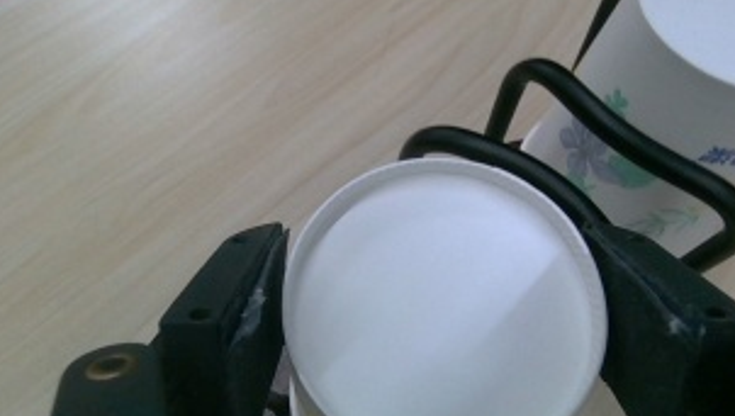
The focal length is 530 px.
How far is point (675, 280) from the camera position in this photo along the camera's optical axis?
75mm

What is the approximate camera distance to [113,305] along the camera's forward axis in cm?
23.4

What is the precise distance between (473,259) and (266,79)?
9.14 inches

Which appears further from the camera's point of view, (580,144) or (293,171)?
(293,171)

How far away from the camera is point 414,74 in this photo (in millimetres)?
293

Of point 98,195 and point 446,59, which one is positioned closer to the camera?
point 98,195

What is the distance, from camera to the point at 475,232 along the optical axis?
0.089m

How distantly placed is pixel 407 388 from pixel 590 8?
1.012 ft

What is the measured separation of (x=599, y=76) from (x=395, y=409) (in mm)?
106

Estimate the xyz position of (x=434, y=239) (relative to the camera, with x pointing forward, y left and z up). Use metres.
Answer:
(0.089, -0.011, -0.005)

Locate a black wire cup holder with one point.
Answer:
(597,171)

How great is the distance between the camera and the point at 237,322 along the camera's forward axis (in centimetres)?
7.4

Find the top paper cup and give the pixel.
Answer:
[444,329]

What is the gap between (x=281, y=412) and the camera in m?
0.198

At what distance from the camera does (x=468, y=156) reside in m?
0.104

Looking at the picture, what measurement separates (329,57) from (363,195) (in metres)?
0.225

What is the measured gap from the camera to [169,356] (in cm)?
6.9

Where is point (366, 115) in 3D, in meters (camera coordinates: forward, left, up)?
(0.280, 0.000, 0.048)

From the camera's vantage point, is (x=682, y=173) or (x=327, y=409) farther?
(x=682, y=173)
